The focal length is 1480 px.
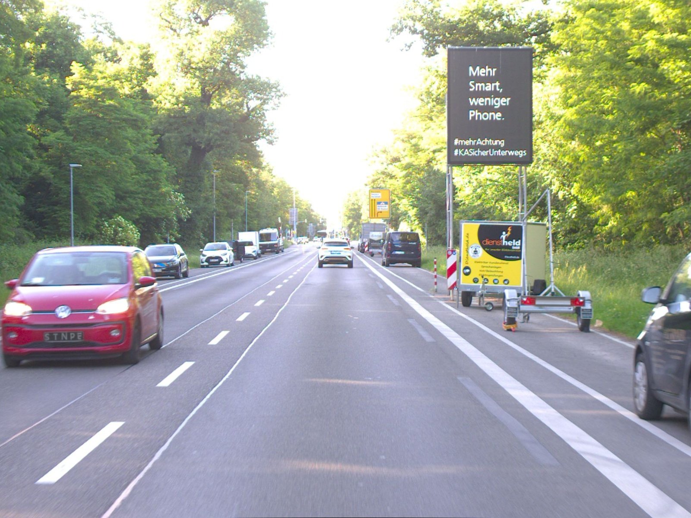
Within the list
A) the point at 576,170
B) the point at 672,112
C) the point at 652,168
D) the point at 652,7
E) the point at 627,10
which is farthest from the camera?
the point at 576,170

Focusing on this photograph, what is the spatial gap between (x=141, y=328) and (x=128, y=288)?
0.61 metres

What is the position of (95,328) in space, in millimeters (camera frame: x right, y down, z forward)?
(-3026, 837, 17943)

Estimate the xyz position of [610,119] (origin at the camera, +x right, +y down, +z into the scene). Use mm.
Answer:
(7406, -3876, 41245)

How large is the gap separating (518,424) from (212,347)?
27.6 feet

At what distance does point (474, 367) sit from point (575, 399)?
331 cm

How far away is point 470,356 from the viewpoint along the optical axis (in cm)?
1934

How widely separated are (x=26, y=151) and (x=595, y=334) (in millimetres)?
48318

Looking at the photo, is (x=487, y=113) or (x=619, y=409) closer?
(x=619, y=409)

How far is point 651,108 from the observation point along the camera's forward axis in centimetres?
3977

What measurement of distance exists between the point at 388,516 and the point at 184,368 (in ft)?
30.2

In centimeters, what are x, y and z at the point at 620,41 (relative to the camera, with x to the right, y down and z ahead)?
(778, -611, 4183)

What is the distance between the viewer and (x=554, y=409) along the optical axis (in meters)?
13.5

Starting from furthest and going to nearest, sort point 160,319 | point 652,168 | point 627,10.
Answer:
point 627,10, point 652,168, point 160,319

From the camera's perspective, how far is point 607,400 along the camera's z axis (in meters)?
14.4

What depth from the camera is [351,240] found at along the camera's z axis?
7638cm

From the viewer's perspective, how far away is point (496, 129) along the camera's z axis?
39212 mm

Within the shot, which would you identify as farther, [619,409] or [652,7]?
[652,7]

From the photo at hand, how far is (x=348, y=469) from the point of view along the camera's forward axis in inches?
383

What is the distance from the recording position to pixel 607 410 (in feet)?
44.0

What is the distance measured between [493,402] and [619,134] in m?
32.3

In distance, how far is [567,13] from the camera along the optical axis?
55.2 m

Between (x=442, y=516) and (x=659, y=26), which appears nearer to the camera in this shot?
(x=442, y=516)
